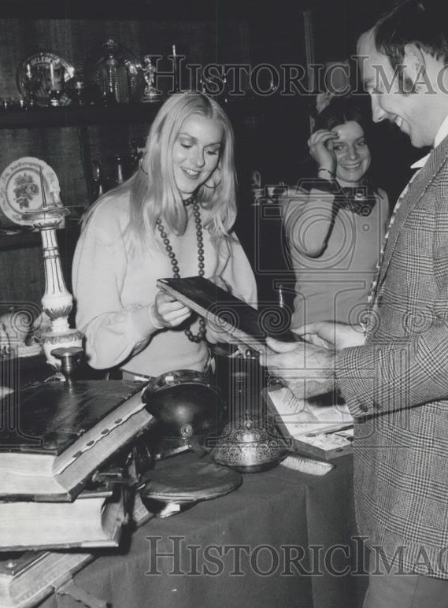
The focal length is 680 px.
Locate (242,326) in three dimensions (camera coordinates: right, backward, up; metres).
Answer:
(0.03, -1.20, -0.04)

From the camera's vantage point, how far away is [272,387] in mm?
1558

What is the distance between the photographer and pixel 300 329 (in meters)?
1.44

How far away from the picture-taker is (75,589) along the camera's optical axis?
917 millimetres

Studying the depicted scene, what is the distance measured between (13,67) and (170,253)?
4.34 ft

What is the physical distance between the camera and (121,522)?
38.0 inches

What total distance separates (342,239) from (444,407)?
127 centimetres

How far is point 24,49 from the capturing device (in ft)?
9.07

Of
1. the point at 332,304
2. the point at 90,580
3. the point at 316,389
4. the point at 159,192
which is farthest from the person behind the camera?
the point at 332,304

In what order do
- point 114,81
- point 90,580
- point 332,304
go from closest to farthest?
point 90,580, point 332,304, point 114,81

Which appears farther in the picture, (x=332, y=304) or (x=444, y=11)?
(x=332, y=304)

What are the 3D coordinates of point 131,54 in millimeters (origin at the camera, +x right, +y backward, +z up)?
(-401, -2942, 1075)

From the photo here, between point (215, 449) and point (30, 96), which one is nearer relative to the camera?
point (215, 449)

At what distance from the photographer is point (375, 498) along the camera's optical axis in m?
1.20

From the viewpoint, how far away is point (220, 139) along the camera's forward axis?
1.97 metres

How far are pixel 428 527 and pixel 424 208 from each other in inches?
20.7

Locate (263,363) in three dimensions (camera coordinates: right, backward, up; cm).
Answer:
(7, -119, -10)

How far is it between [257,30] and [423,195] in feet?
8.23

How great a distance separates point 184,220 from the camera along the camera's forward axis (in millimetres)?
1991

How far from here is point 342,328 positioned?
54.0 inches

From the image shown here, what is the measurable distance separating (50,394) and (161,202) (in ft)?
2.93

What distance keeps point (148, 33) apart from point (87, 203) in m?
0.81

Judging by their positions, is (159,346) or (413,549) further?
(159,346)
